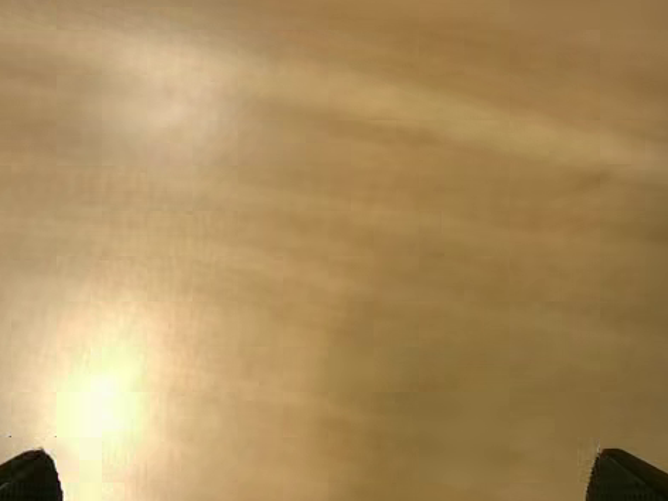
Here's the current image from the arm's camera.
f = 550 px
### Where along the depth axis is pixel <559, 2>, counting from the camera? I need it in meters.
about 0.179 m

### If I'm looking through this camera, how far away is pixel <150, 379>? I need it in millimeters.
about 174 mm

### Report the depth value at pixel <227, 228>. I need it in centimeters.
about 17.8 cm

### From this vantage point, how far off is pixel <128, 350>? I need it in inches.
about 6.9 in

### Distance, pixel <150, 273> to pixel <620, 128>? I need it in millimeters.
about 155 mm

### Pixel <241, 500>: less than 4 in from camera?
no

